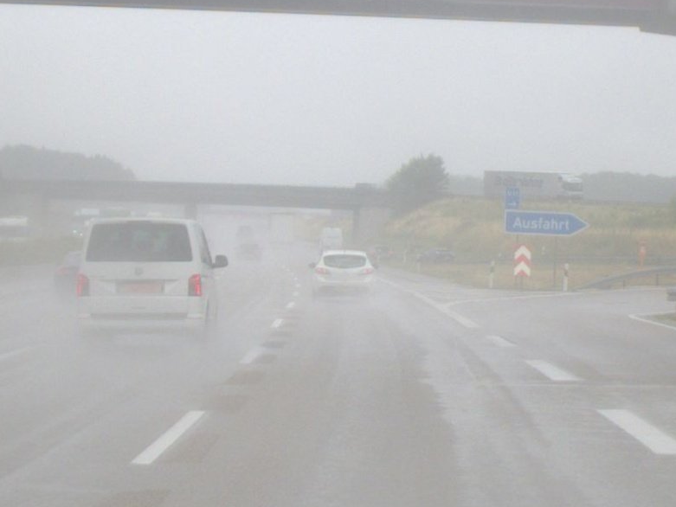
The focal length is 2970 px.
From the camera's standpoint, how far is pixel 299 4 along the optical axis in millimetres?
46805

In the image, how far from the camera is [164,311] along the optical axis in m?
40.9

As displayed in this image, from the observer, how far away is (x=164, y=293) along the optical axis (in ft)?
134

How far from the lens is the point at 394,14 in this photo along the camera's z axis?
47.0 m

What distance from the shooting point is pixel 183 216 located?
4102 cm

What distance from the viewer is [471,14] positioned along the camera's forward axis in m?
46.7

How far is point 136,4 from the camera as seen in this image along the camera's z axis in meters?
47.0

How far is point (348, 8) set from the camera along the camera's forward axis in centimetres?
4674

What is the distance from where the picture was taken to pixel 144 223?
4059cm
